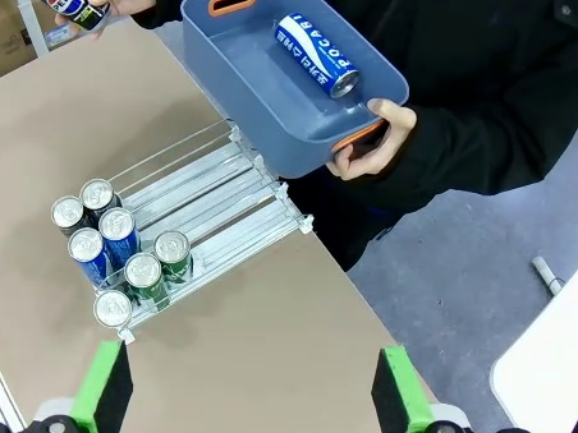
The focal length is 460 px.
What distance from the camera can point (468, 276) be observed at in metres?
1.863

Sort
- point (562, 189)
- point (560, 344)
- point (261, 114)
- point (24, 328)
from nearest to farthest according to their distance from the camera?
point (261, 114) < point (24, 328) < point (560, 344) < point (562, 189)

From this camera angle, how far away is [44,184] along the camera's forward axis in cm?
78.1

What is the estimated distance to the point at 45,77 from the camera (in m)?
0.884

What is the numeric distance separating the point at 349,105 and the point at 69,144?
54.9 centimetres

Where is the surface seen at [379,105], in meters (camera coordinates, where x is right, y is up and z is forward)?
(0.106, 0.129, 0.519)

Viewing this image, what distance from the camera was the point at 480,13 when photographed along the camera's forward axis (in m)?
0.546

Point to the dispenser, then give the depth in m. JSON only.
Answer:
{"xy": [209, 183], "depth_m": 0.828}

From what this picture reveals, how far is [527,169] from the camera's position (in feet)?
2.115

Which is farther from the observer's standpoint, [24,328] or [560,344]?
[560,344]

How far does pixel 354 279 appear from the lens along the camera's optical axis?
178.1 centimetres

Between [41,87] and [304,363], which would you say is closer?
[304,363]

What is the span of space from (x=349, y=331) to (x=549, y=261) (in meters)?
1.669

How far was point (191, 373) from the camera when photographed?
686mm

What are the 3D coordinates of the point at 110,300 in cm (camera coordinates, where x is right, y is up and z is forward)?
(-23.6, -11.2, 57.2)

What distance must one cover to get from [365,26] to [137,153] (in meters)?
0.477

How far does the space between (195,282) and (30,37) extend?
1.717 m

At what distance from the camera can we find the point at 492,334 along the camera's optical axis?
5.823 feet
